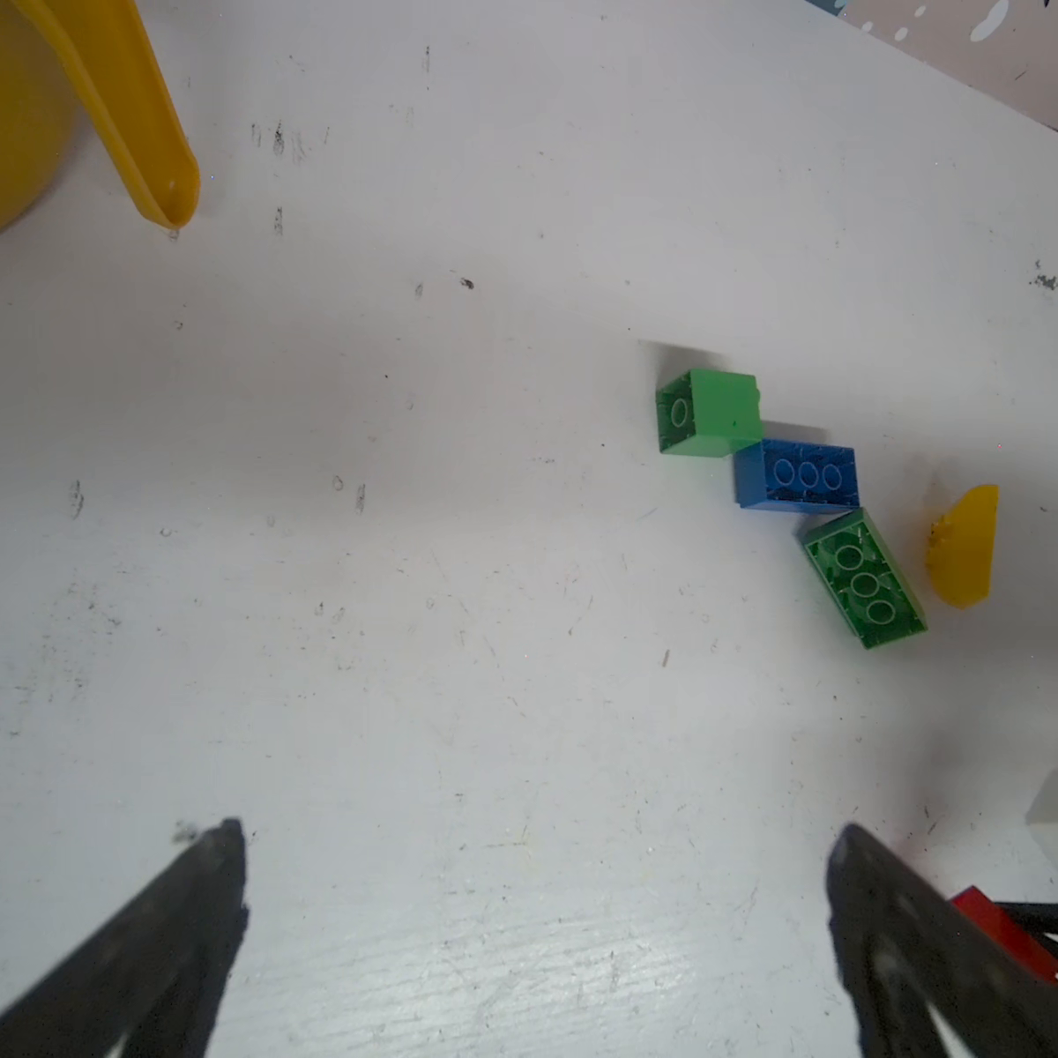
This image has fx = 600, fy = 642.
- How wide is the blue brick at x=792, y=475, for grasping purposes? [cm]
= 3.4
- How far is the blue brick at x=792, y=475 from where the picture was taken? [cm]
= 30.5
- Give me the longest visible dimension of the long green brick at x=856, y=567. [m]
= 0.069
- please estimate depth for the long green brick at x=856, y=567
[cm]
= 31.0
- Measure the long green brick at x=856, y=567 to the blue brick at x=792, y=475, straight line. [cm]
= 5.7
